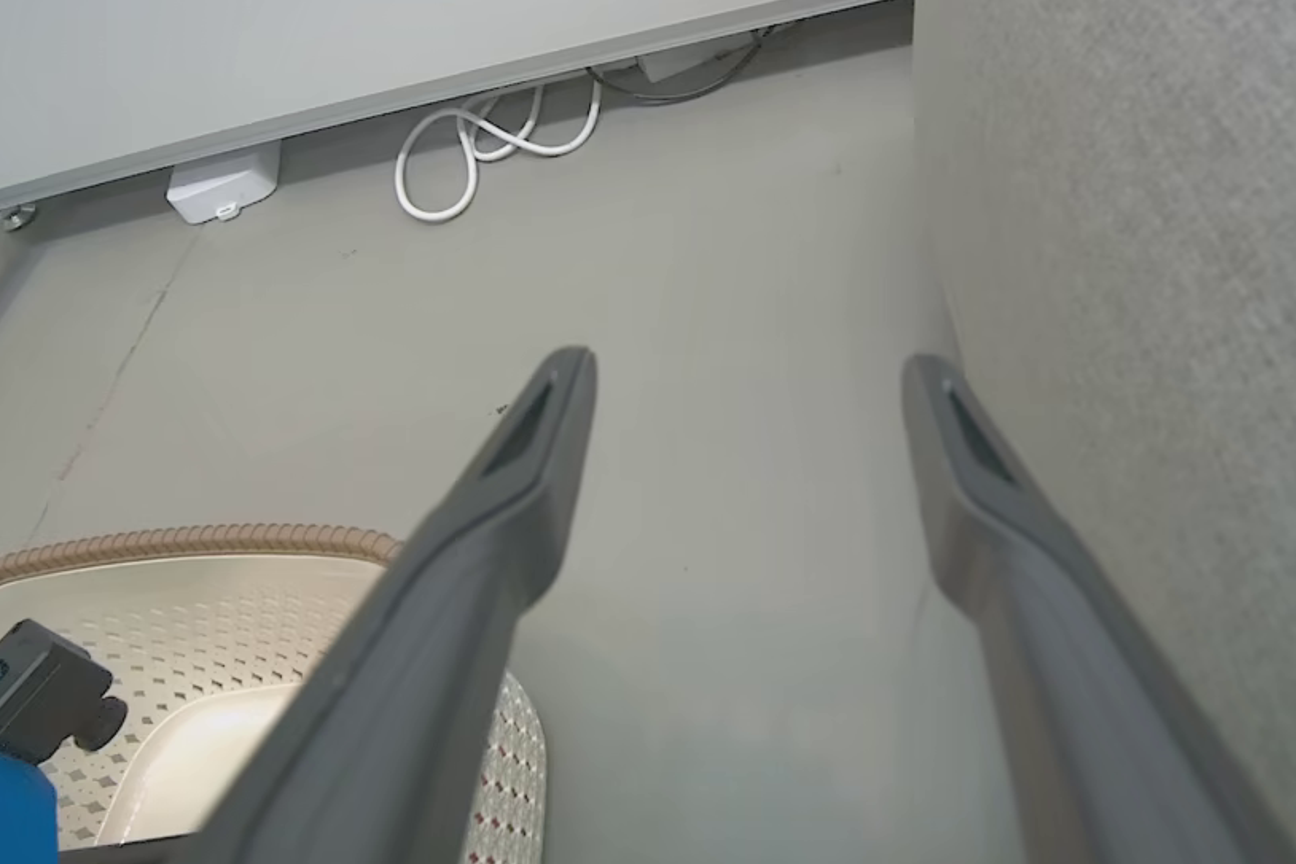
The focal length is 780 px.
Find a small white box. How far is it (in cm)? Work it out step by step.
Position in the image: (220, 183)
Edges: (169, 200), (277, 173)
Apparent size = √((277 - 169)² + (200 - 173)²) = 111 px
True size ≈ 9.8 cm
Depth = focal length · true size / apparent size = 780 · 9.8 / 111 = 68.9 cm
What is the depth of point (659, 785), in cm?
37.8
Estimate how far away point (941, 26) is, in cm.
29.4
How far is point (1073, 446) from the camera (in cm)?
18.6
